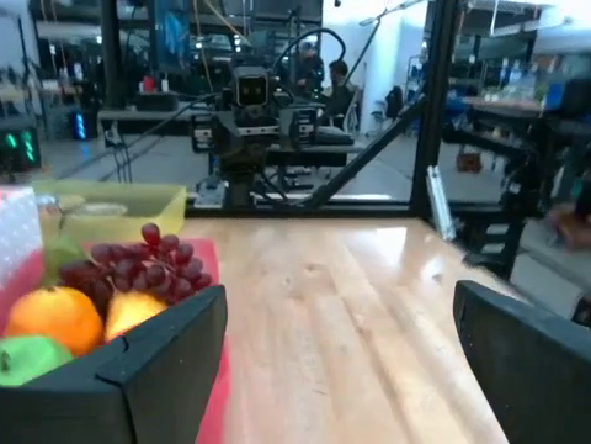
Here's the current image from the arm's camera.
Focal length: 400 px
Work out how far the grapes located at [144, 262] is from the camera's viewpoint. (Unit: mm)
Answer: Around 370mm
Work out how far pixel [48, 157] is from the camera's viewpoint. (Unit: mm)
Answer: Around 4263mm
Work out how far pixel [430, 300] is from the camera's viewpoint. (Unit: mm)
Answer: Around 486mm
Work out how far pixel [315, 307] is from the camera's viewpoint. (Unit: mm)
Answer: Around 461mm
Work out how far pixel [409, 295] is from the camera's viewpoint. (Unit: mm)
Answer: Around 498mm
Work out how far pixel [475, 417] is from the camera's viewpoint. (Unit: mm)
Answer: Around 309mm
